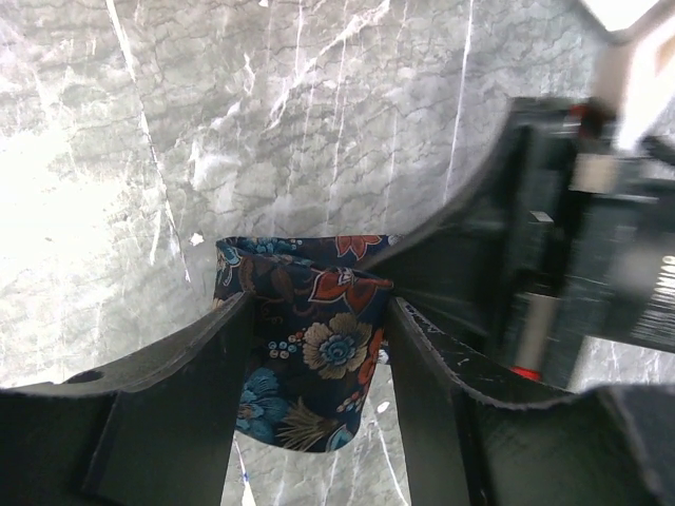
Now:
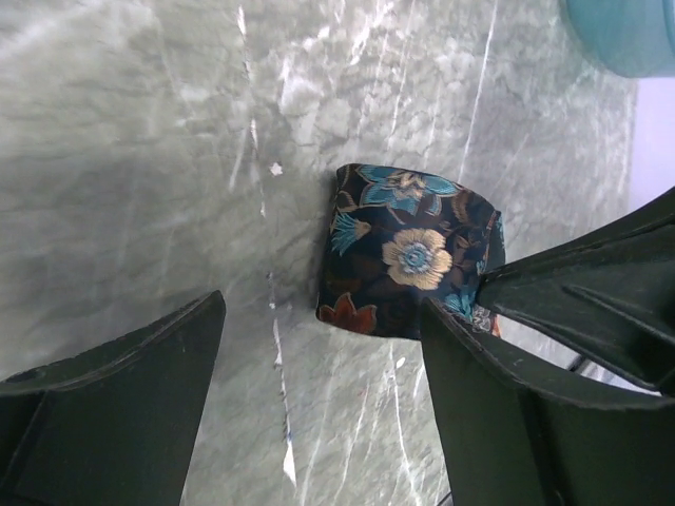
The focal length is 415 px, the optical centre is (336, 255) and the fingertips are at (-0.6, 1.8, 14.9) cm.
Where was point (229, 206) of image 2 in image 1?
[152, 277]
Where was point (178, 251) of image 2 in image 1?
[107, 319]
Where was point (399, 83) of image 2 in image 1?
[336, 131]
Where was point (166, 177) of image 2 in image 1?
[89, 262]
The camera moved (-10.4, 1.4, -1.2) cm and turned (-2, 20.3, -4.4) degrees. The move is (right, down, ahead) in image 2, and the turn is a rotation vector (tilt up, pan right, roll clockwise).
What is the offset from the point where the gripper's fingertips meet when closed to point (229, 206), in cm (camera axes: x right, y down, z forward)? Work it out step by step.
Same point in image 1: (152, 277)
Lens distortion: small
With the camera's turn undone = (152, 277) rotated by (2, -20.3, 4.4) degrees = (-68, 242)
Shift in x = -68 - 229 = -297 px
Pixels from centre = -68 - 336 = -404 px
Depth = (focal length * move right - pixels from centre * move ahead) / shift = (415 * (-10.4) - (-404) * (-1.2)) / (-297) = (-4316 - 484.8) / (-297) = -4800.8 / (-297) = 16.2 cm
Right of the camera = (x - centre x) * depth / focal length = (229 - 336) * 16.2 / 415 = -4.2 cm
Down from the camera = (y - centre y) * depth / focal length = (206 - 255) * 16.2 / 415 = -1.9 cm
From the fingertips = (right, down, depth) - fingertips = (-4.2, -1.9, 16.2) - (-0.6, 1.8, 14.9) = (-3.6, -3.7, 1.3) cm
Is that point where the fingertips would close? no
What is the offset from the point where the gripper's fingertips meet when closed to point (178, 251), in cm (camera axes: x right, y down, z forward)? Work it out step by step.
Same point in image 1: (107, 319)
Lens distortion: small
With the camera's turn undone = (107, 319) rotated by (2, -20.3, 4.4) degrees = (-148, 293)
Shift in x = -148 - 178 = -326 px
Pixels from centre = -148 - 336 = -484 px
Depth = (focal length * move right - pixels from centre * move ahead) / shift = (415 * (-10.4) - (-484) * (-1.2)) / (-326) = (-4316 - 580.8) / (-326) = -4896.8 / (-326) = 15.0 cm
Right of the camera = (x - centre x) * depth / focal length = (178 - 336) * 15.0 / 415 = -5.7 cm
Down from the camera = (y - centre y) * depth / focal length = (251 - 255) * 15.0 / 415 = -0.1 cm
From the fingertips = (right, down, depth) - fingertips = (-5.7, -0.1, 15.0) - (-0.6, 1.8, 14.9) = (-5.1, -1.9, 0.1) cm
Is that point where the fingertips would close? no
